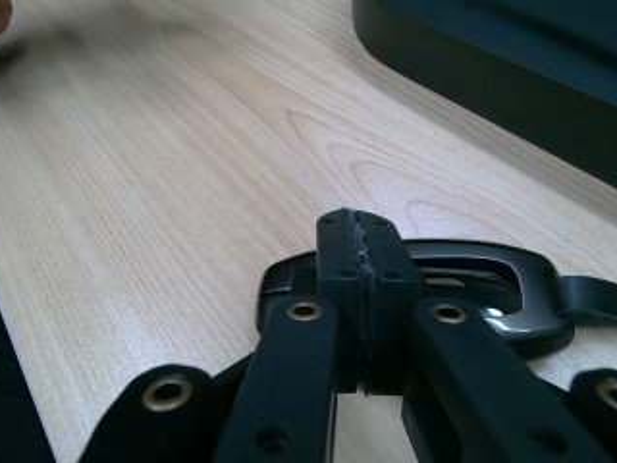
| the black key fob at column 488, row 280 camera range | 10.7 cm. |
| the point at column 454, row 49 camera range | 16.5 cm. |
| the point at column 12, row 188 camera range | 19.1 cm. |
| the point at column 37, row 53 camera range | 25.9 cm. |
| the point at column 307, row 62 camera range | 21.6 cm. |
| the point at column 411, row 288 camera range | 7.7 cm. |
